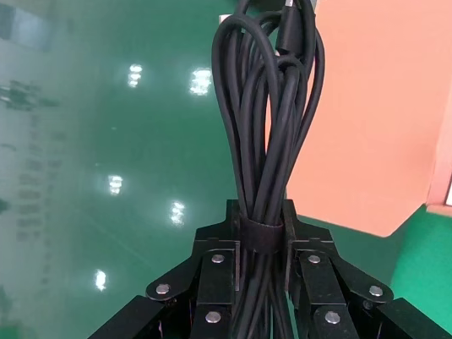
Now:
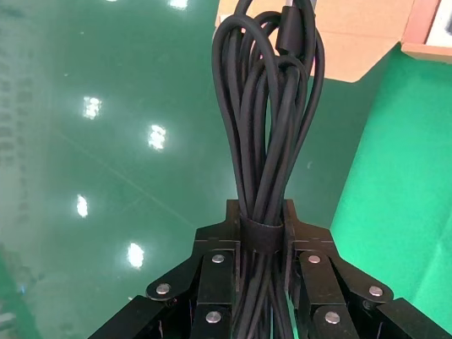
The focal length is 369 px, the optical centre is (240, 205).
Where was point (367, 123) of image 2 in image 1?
[397, 264]
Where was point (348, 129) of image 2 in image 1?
[379, 268]
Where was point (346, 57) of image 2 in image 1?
[375, 212]
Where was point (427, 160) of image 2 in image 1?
out of view
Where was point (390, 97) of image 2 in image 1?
[418, 243]
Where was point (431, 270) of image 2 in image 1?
out of view
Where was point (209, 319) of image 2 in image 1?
on the gripper
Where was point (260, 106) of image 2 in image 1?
on the gripper
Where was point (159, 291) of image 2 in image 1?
on the gripper
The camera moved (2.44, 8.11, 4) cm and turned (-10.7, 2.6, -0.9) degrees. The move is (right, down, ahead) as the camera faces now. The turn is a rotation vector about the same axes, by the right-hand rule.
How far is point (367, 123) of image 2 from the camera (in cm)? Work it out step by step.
Match in image 1: (397, 264)
Lens distortion: small
With the camera's turn undone = (397, 264) rotated by (10.7, -2.6, 0.9) degrees = (375, 196)
Parallax in y = 196 - 123 = 73 px
Pixels from centre = 196 - 205 = -9 px
Depth = (focal length × move down - pixels from centre × move ahead) / parallax = (369 × 8.11 - (-9) × 4) / 73 = (2992.59 - (-36)) / 73 = 3028.59 / 73 = 41.5 cm
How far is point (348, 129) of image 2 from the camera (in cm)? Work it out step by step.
Match in image 1: (379, 268)
Lens distortion: small
With the camera's turn undone = (379, 268) rotated by (10.7, -2.6, 0.9) degrees = (358, 200)
Parallax in y = 200 - 129 = 71 px
Pixels from centre = 200 - 205 = -5 px
Depth = (focal length × move down - pixels from centre × move ahead) / parallax = (369 × 8.11 - (-5) × 4) / 71 = (2992.59 - (-20)) / 71 = 3012.59 / 71 = 42.4 cm
